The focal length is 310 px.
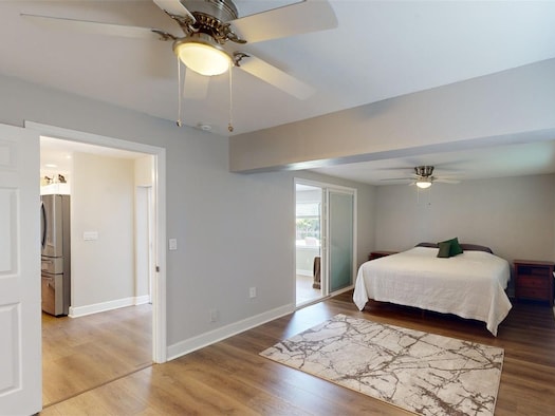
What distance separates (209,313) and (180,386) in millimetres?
921

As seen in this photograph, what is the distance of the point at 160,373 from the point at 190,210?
1.54 m

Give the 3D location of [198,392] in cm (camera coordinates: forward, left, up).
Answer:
(248, 63, -148)

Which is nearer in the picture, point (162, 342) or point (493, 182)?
point (162, 342)

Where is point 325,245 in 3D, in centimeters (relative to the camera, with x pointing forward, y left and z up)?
(550, -87, -68)

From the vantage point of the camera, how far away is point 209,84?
2.21 metres

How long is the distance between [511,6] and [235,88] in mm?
1649

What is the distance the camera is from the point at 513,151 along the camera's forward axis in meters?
3.55

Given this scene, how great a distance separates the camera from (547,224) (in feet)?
17.1

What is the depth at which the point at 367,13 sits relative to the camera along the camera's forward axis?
55.8 inches

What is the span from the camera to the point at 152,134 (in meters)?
2.93

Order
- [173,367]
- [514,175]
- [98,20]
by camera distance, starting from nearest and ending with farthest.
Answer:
[98,20], [173,367], [514,175]

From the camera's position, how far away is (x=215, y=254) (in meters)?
3.48

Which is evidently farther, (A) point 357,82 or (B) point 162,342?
(B) point 162,342

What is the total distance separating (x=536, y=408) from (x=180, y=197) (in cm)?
341

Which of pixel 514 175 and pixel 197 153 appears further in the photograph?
pixel 514 175

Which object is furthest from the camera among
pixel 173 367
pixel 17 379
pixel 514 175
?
pixel 514 175

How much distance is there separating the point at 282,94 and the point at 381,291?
3317 millimetres

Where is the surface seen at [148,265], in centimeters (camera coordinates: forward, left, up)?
(526, 218, -98)

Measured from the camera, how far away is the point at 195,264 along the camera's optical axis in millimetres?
3280

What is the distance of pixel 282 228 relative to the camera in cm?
441

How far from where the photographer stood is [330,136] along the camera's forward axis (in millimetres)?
2758

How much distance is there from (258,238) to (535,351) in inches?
129
